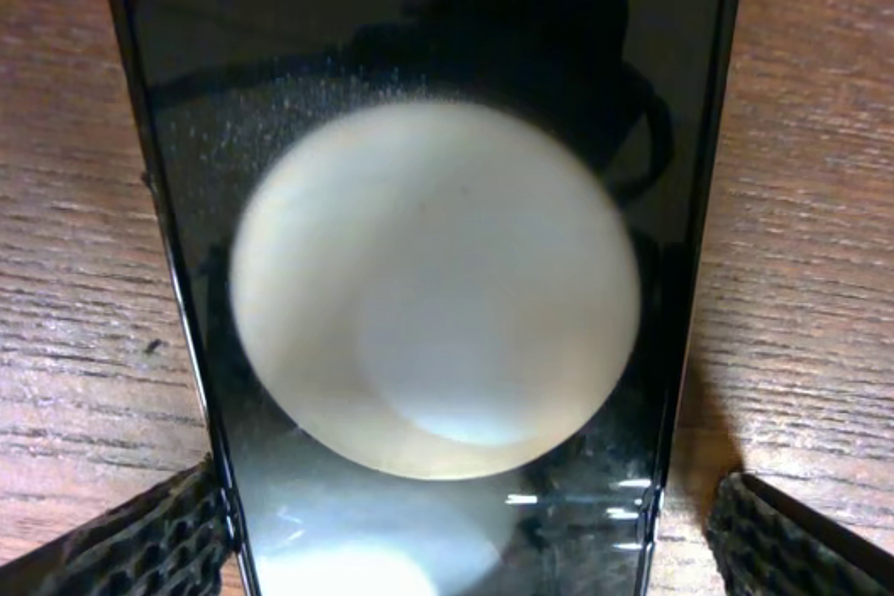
1. How far apart are the fingertips and the phone seen at (434, 170)? Give it in centimetres. Round it.
Looks like 6 centimeters.
